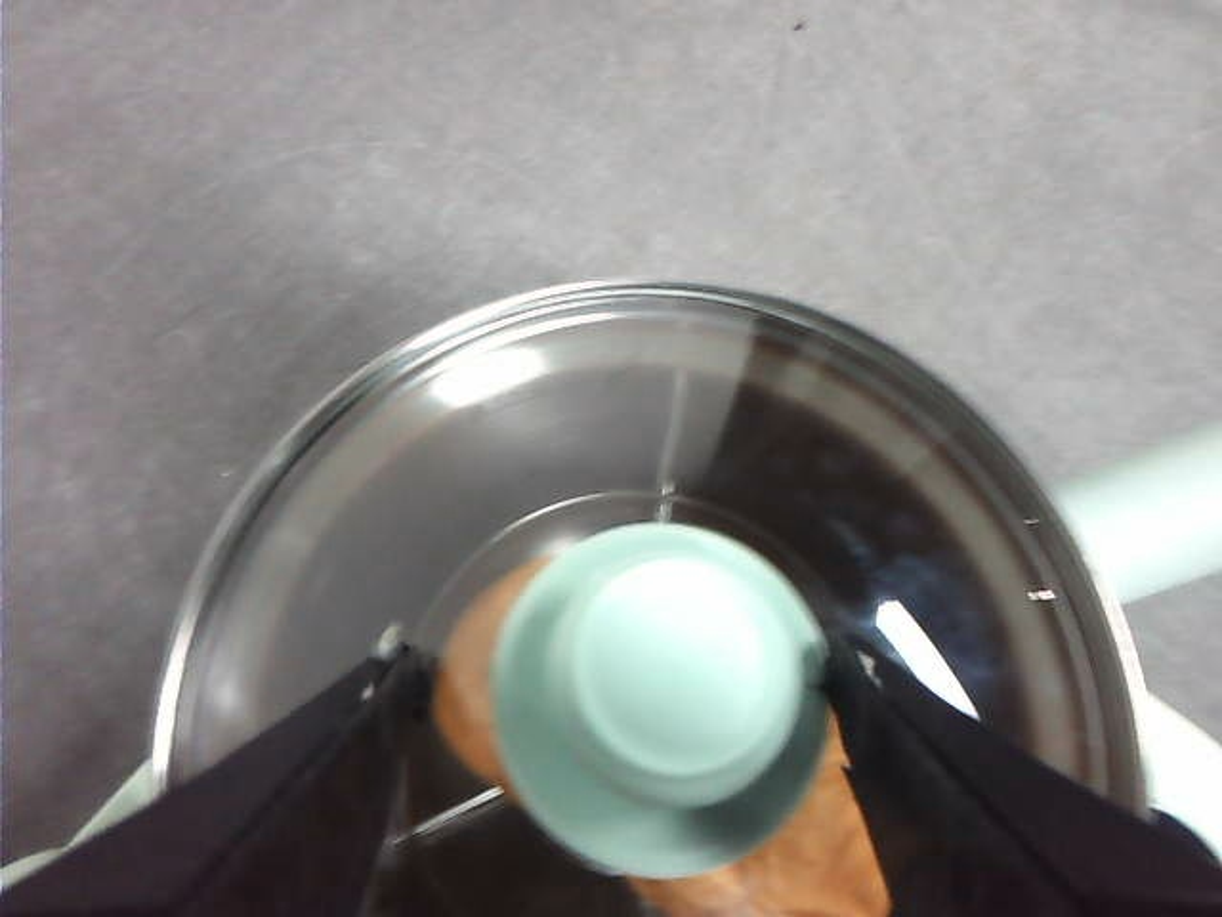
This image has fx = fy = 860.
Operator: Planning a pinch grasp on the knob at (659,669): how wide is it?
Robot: about 4.8 centimeters
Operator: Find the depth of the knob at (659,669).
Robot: about 10.7 centimeters
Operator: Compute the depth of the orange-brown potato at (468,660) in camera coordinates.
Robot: about 16.7 centimeters
